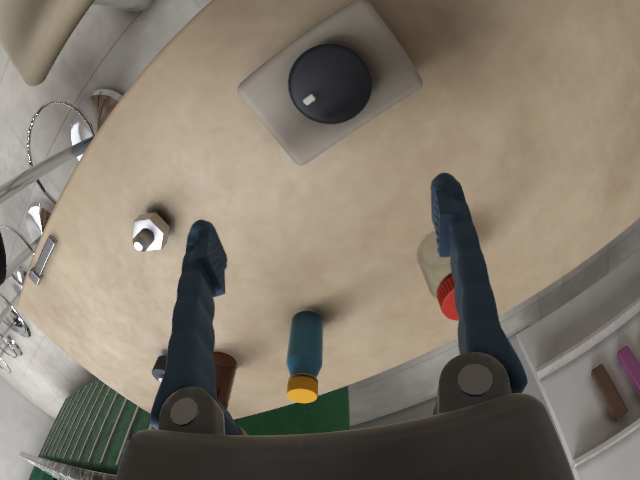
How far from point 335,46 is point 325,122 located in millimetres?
56

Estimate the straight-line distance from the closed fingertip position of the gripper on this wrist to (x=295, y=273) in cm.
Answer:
24.1

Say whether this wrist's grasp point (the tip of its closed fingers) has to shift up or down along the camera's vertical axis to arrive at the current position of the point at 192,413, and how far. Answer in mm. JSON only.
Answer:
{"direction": "down", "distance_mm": 59}

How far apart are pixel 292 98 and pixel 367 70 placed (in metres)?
0.056

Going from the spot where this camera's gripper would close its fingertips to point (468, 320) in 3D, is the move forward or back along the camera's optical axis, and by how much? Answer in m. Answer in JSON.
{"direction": "back", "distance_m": 0.093}

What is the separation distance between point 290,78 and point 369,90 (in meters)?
0.056

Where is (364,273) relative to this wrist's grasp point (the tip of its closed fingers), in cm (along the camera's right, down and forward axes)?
(5.7, 5.7, 23.0)

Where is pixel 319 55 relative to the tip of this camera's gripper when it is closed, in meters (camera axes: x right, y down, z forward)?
(-0.002, -0.113, 0.009)

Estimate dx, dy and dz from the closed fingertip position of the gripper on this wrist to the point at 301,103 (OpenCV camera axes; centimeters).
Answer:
(-1.5, -8.4, 2.7)

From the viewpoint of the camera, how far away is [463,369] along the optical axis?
6.6 centimetres

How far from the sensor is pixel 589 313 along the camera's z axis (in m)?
1.162

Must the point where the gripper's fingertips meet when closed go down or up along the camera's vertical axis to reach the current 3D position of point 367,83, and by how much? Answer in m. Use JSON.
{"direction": "up", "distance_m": 0.097}

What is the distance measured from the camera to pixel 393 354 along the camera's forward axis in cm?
49.9

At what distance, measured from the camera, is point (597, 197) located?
13.01 inches

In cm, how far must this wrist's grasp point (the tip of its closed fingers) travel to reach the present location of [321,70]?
10.5

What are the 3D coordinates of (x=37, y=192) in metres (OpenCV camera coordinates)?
(-1.624, -0.273, 1.240)

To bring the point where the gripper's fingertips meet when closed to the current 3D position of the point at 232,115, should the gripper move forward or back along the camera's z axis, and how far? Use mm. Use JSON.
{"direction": "forward", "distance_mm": 125}

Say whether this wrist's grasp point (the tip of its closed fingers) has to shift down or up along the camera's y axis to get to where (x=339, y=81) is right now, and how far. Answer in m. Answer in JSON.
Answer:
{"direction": "up", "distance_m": 0.097}

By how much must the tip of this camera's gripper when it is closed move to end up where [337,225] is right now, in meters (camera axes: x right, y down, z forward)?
(0.019, -0.005, 0.193)

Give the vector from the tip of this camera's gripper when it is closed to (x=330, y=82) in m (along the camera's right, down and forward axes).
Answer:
(0.006, -0.097, 0.019)
